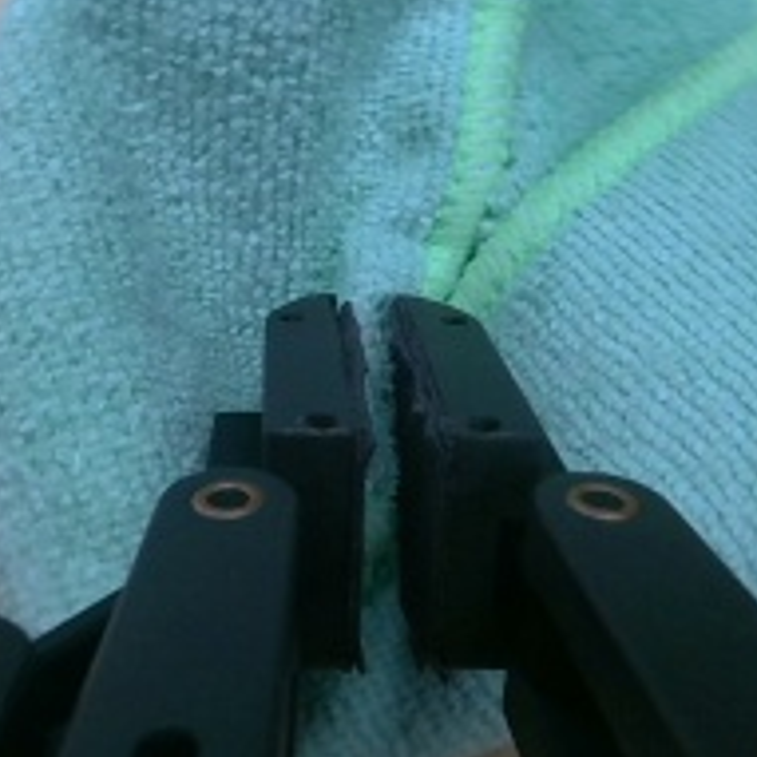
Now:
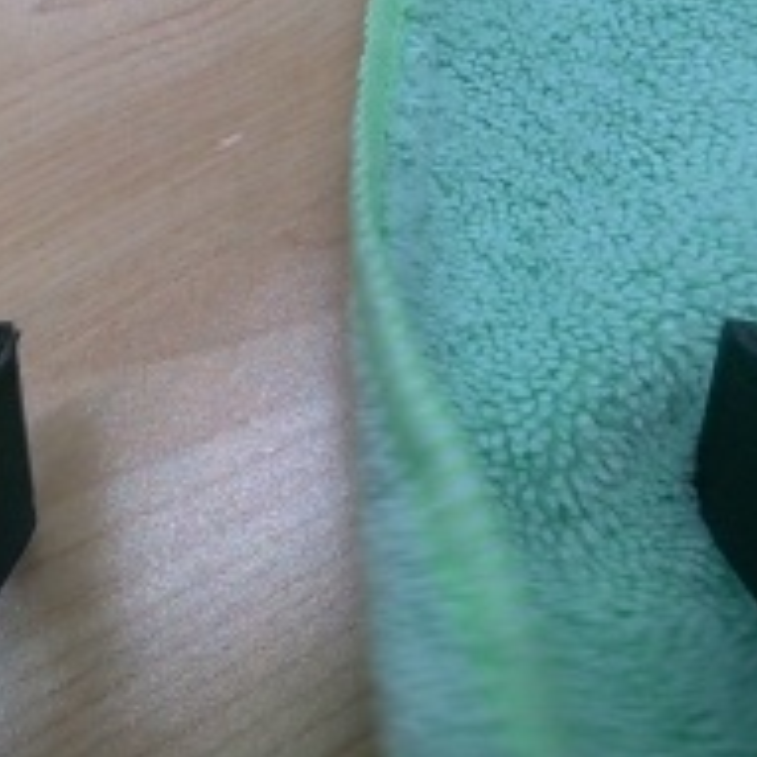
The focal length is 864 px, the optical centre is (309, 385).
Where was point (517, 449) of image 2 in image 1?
hidden
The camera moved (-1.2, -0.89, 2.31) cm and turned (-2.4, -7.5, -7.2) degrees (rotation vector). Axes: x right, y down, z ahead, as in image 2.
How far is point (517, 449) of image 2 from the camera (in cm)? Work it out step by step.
In image 1: hidden, so can't triangulate
Depth by eye ≈ 9.4 cm
